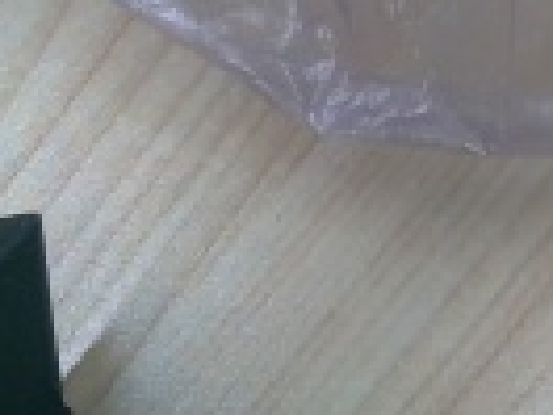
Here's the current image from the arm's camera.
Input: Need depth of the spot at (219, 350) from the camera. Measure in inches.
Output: 4.1 inches
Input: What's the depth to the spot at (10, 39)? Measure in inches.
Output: 5.1 inches
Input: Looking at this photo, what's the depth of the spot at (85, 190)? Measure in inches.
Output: 4.6 inches
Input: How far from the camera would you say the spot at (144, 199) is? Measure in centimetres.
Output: 11.5 centimetres
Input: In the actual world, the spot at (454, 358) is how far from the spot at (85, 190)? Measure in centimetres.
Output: 5.0 centimetres
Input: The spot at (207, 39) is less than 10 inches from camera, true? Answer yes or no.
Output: yes
